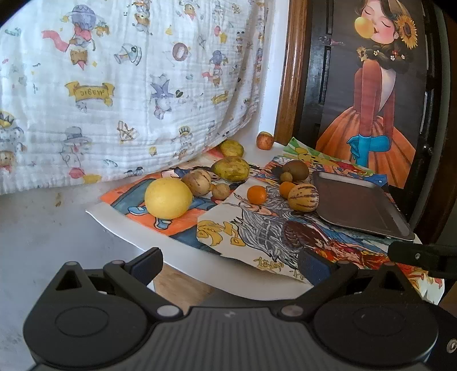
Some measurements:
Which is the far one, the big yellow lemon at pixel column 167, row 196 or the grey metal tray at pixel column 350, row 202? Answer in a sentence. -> Between the grey metal tray at pixel column 350, row 202 and the big yellow lemon at pixel column 167, row 196, the one that lies farther from the camera is the grey metal tray.
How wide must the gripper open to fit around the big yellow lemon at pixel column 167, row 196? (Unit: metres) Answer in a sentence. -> A gripper closing on the big yellow lemon at pixel column 167, row 196 needs an opening of about 0.062m.
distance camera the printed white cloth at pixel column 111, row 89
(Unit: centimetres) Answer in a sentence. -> The printed white cloth at pixel column 111, row 89 has a depth from the camera of 21.9cm.
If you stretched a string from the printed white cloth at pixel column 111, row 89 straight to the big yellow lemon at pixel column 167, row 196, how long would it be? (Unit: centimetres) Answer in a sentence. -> The distance separating the printed white cloth at pixel column 111, row 89 and the big yellow lemon at pixel column 167, row 196 is roughly 16.3cm.
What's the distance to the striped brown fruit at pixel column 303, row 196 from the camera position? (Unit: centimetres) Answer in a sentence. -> The striped brown fruit at pixel column 303, row 196 lies at roughly 32.1cm from the camera.
